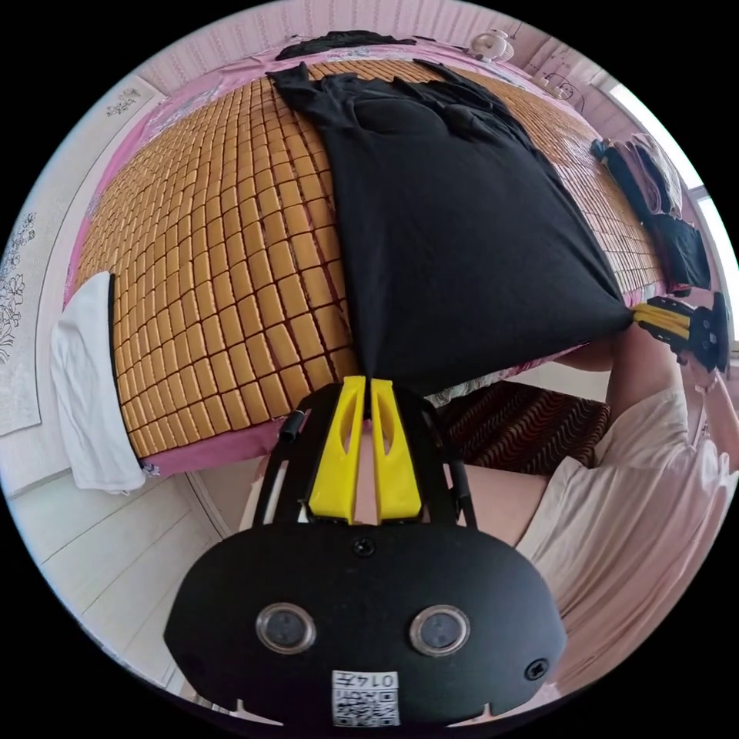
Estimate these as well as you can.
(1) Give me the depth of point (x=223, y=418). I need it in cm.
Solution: That's 21.2 cm.
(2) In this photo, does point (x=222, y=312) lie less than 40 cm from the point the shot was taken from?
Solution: Yes
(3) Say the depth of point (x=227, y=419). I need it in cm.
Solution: Point (x=227, y=419) sits about 21.3 cm away.
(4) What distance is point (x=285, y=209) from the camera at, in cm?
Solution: I'd say 19.3 cm.
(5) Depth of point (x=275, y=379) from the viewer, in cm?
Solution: About 20.9 cm.
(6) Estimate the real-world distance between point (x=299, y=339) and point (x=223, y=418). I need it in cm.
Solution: It comes to 13.0 cm.
